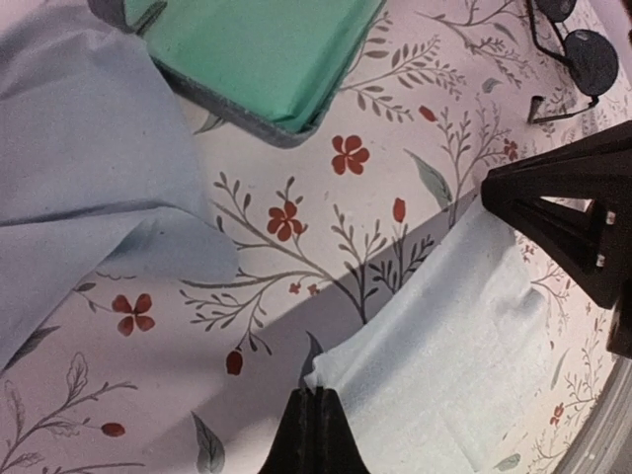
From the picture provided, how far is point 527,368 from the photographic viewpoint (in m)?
0.15

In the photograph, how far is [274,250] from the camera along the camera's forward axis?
0.362 feet

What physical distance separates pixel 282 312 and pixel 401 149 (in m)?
0.08

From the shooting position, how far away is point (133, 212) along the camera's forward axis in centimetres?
8.9

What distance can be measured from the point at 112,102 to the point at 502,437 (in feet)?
0.79

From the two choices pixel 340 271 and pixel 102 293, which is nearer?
pixel 102 293

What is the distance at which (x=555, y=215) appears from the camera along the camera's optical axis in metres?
0.13

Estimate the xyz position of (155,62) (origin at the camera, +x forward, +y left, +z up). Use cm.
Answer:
(8.5, 4.7, 5.1)

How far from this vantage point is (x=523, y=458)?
0.506ft

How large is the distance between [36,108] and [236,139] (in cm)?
7.4

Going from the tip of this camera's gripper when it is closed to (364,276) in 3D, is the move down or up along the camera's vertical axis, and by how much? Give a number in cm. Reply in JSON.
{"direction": "up", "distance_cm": 3.6}

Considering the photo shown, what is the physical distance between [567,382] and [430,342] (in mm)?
150

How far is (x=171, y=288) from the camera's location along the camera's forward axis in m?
0.10

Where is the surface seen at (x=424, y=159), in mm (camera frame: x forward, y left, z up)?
(136, -47, 31)

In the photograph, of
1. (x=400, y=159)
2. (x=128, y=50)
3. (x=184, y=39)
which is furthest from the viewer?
(x=400, y=159)

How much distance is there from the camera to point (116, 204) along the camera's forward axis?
0.301ft

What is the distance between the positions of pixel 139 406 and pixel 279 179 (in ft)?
0.30

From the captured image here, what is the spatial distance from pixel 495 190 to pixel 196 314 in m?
0.13

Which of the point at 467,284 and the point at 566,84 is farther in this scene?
the point at 566,84

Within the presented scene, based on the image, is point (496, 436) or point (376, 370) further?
point (496, 436)

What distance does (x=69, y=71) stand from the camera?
3.42 inches

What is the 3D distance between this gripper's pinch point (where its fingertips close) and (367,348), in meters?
0.03

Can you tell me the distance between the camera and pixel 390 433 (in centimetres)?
11.9

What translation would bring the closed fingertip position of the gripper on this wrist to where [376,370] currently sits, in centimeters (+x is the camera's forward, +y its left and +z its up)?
(2.5, -2.4, -0.1)

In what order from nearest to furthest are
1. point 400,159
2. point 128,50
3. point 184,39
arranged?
point 128,50, point 184,39, point 400,159

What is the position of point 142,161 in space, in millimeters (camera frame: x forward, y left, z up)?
(96, 54, 22)

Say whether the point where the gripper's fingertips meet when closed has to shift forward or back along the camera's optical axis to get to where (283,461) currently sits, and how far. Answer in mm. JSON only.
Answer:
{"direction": "back", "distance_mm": 36}
